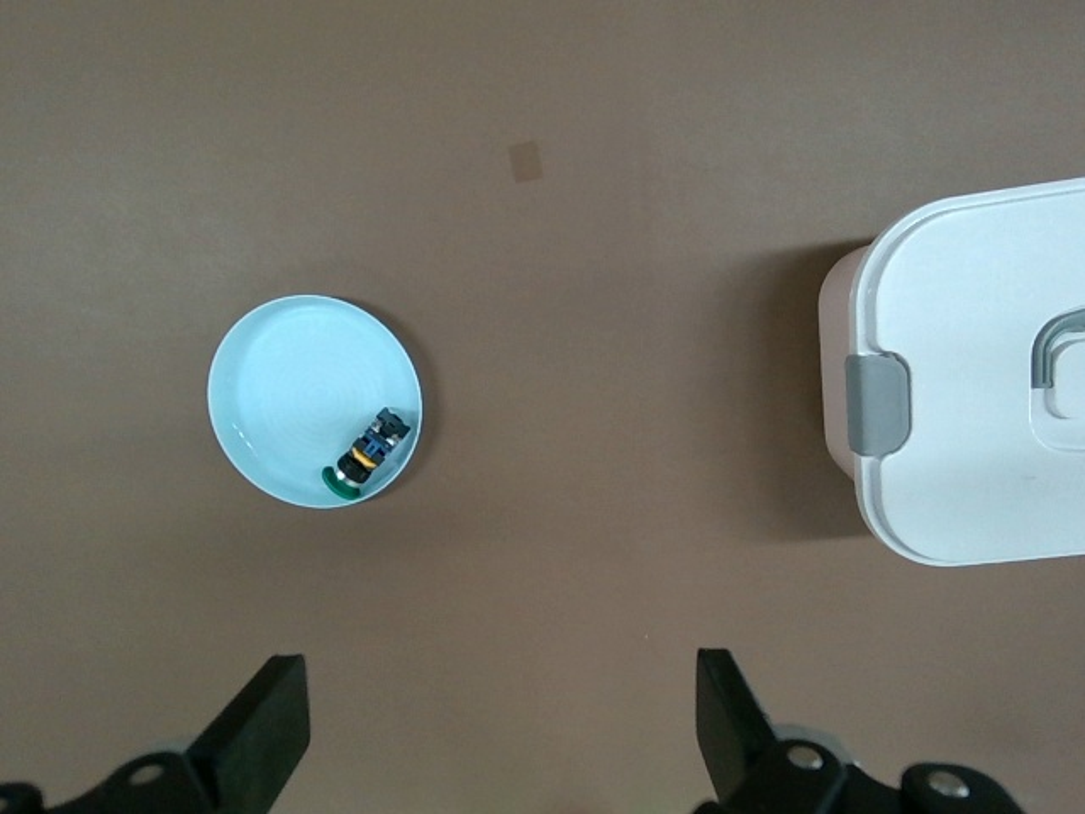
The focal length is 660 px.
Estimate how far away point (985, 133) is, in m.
0.51
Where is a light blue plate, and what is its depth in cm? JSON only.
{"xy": [307, 368], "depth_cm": 56.6}
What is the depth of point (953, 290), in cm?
39.5
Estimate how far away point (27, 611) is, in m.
0.62
